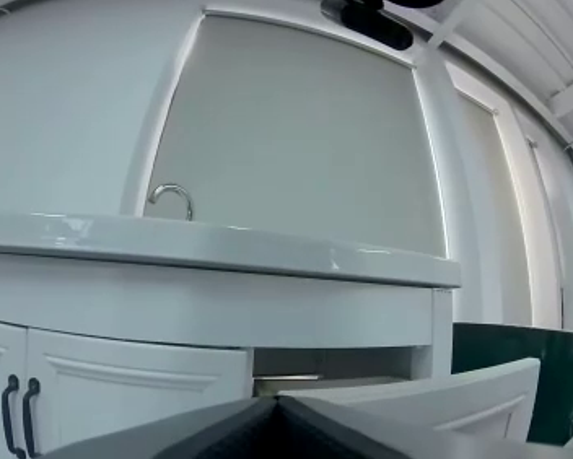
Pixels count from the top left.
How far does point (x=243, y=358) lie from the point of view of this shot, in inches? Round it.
10
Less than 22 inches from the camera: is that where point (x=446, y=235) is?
No.
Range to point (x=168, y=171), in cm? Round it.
97
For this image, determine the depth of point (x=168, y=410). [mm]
217
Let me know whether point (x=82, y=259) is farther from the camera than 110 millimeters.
Yes.
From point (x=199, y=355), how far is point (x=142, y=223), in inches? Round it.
7
